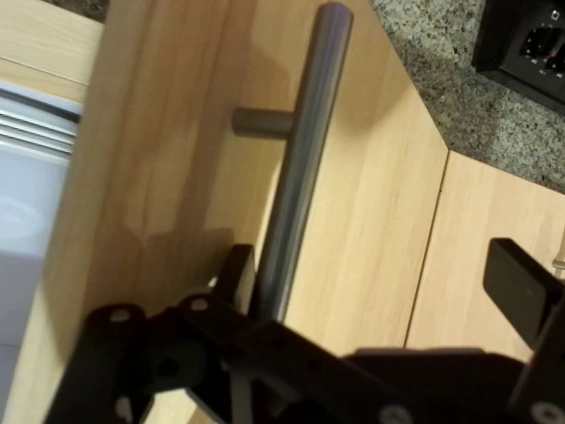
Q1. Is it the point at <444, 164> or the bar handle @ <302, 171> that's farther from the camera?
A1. the point at <444, 164>

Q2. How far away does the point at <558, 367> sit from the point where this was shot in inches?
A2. 3.2 inches

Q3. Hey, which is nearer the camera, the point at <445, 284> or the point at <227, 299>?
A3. the point at <227, 299>

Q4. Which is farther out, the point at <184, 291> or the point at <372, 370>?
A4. the point at <184, 291>

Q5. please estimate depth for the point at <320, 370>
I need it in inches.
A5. 3.2 inches

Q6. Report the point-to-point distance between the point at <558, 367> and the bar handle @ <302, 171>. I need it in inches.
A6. 3.0 inches

